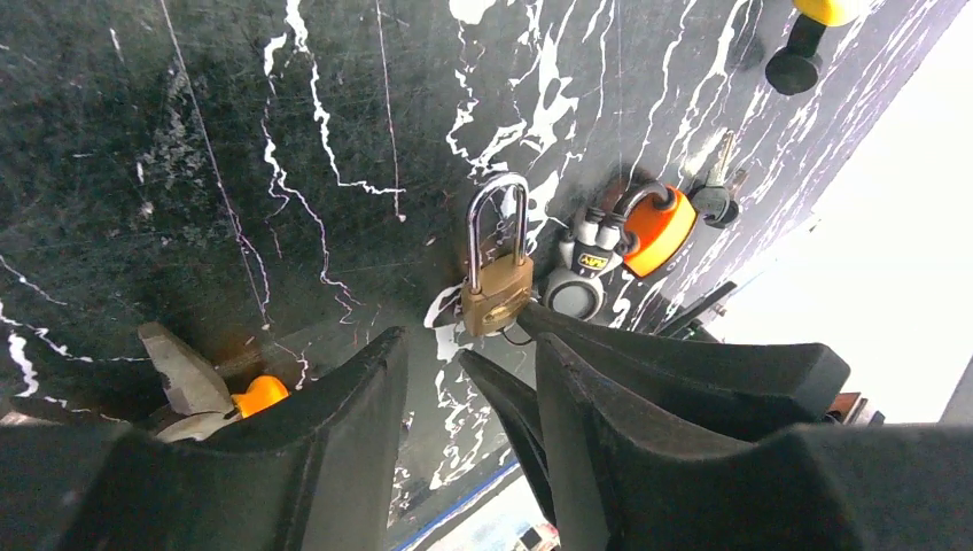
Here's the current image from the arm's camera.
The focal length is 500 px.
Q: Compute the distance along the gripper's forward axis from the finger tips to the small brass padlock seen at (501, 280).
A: Around 0.038m.
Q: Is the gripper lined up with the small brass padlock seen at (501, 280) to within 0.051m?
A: Yep.
